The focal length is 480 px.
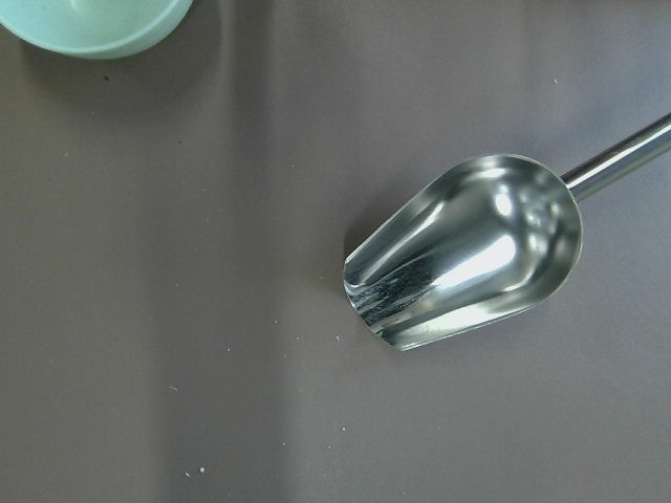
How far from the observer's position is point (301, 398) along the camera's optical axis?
0.331 meters

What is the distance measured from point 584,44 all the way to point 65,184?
0.359 meters

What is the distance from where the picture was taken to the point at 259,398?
0.331m

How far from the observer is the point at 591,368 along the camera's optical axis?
1.070 ft

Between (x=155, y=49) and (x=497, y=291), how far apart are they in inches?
10.73

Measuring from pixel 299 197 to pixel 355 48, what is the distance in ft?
0.346

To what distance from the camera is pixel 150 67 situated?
12.77 inches

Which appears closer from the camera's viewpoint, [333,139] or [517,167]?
[517,167]

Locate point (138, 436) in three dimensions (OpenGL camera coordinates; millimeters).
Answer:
(-136, -129, -334)

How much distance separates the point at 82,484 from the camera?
0.336m

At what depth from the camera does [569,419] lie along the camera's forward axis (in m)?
0.328

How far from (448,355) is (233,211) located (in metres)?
0.175

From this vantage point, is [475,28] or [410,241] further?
[475,28]

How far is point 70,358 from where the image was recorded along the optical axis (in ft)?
1.092

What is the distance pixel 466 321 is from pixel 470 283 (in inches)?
0.93

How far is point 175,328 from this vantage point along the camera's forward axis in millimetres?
331

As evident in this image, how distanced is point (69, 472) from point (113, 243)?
0.163m

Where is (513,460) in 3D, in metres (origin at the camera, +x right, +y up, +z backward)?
(0.120, -0.143, -0.329)

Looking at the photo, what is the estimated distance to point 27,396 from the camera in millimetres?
334

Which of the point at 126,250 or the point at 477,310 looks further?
the point at 126,250

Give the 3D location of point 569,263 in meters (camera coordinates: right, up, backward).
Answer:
(0.135, -0.008, -0.281)
